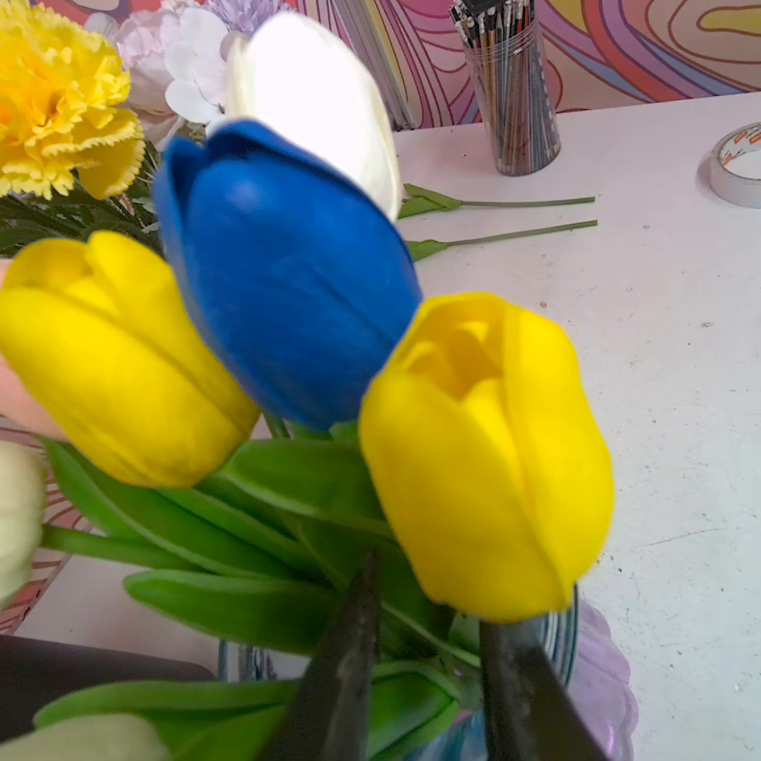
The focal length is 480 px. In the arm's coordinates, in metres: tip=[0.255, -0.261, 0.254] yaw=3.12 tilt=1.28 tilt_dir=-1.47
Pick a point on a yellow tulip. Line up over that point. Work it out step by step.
Yellow tulip: pixel (107, 354)
Where the gripper would land: (587, 746)
Gap right in the picture: about -0.026 m
Gap up in the picture: about 0.015 m
Picture right, in the arm's axes = (cos(yaw), sin(yaw)) = (cos(3.12), sin(3.12)) = (-1.000, 0.022)
Picture up, in the arm's axes = (-sin(yaw), cos(yaw)) = (-0.022, -1.000)
Move = gap right * picture right + gap up * picture up = -0.026 * (-1.000, 0.022) + 0.015 * (-0.022, -1.000) = (0.026, -0.016) m
Target = tip + move = (0.255, -0.261) + (0.026, -0.016) = (0.281, -0.277) m
Length of the move = sqrt(0.026^2 + (-0.016)^2) = 0.031 m
Already lined up (within 0.02 m)? 0.031 >= 0.02, so no
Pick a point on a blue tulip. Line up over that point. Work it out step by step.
Blue tulip: pixel (291, 262)
Where the gripper would land: (587, 746)
Gap right in the picture: about 0.009 m (as if seen from straight overhead; perspective puts the point's pixel left of the landing spot)
Gap up in the picture: about 0.014 m
Picture right, in the arm's axes = (cos(yaw), sin(yaw)) = (cos(3.12), sin(3.12)) = (-1.000, 0.022)
Picture up, in the arm's axes = (-sin(yaw), cos(yaw)) = (-0.022, -1.000)
Move = gap right * picture right + gap up * picture up = 0.009 * (-1.000, 0.022) + 0.014 * (-0.022, -1.000) = (-0.009, -0.014) m
Target = tip + move = (0.255, -0.261) + (-0.009, -0.014) = (0.246, -0.275) m
Length of the move = sqrt((-0.009)^2 + (-0.014)^2) = 0.017 m
Already lined up (within 0.02 m)? 0.017 < 0.02, so yes
